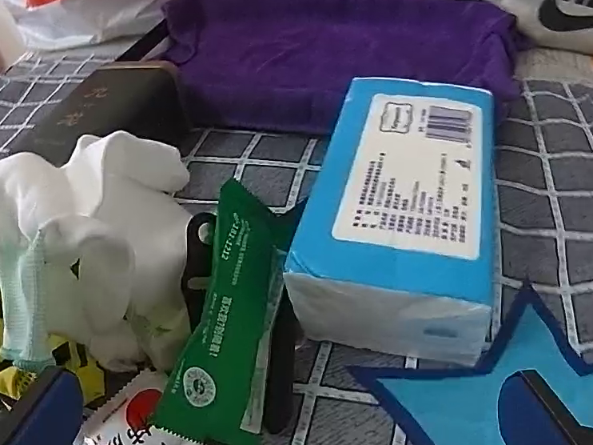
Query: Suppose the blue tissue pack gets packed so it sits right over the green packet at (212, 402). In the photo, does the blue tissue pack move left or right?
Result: left
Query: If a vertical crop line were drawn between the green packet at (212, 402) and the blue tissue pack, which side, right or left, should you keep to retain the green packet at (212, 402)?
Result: left
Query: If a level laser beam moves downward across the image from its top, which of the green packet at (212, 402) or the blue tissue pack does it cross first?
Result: the blue tissue pack
